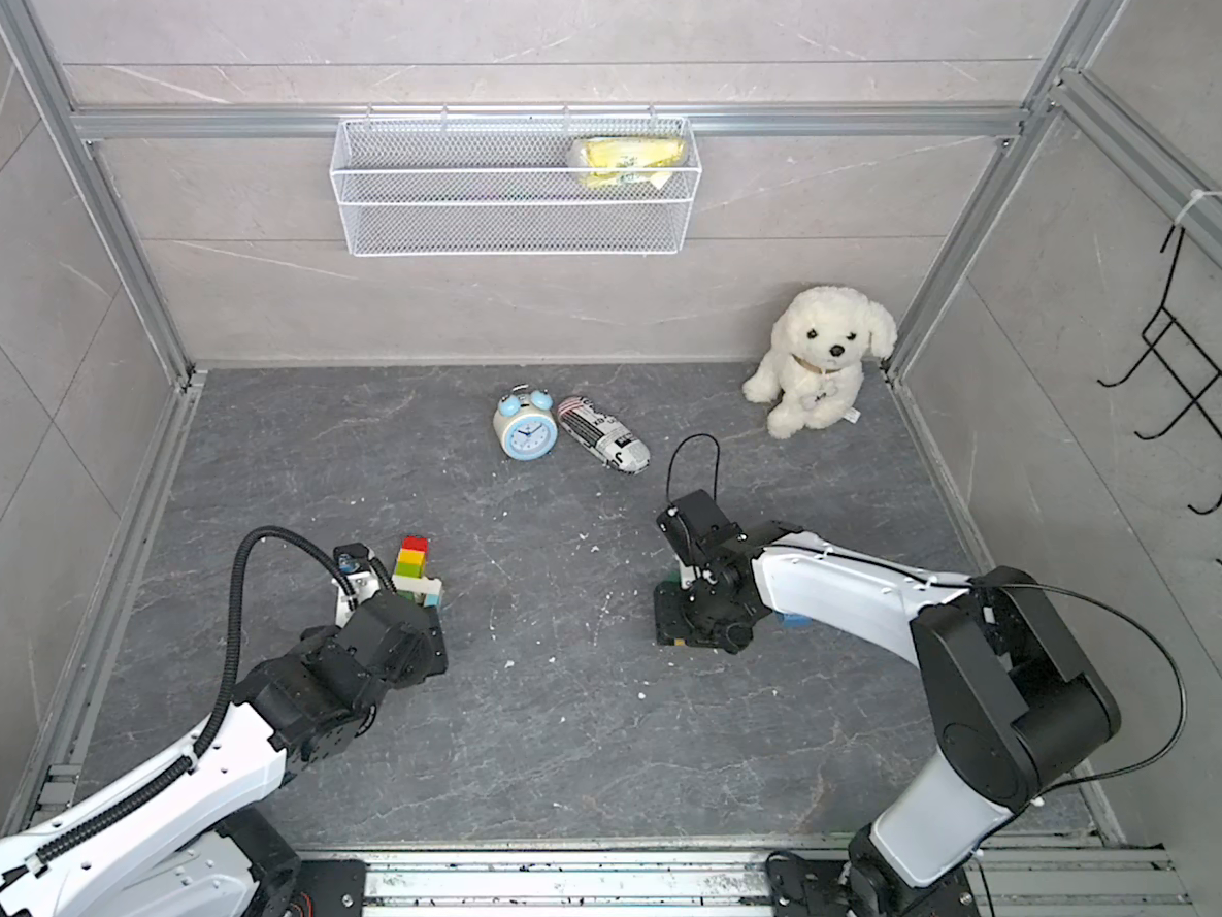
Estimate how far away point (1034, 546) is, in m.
0.949
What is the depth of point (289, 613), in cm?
95.8
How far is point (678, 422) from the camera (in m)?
1.156
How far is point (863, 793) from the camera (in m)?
0.822
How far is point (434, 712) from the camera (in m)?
0.876
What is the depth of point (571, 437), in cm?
112.3
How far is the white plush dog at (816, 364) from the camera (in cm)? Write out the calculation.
True span ≈ 23.7 cm
Endpoints: (773, 435), (859, 292)
Span in the image = √((859 − 773)² + (435 − 292)²) = 167 px
Focal length ≈ 750 px
Distance = focal length × true span / span in the image = 750 × 23.7 / 167 = 106.4 cm
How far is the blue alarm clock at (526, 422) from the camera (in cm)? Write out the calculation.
True span ≈ 11.7 cm
Endpoints: (526, 382), (526, 461)
Span in the image = 461 − 382 = 79 px
Distance = focal length × true span / span in the image = 750 × 11.7 / 79 = 111.1 cm
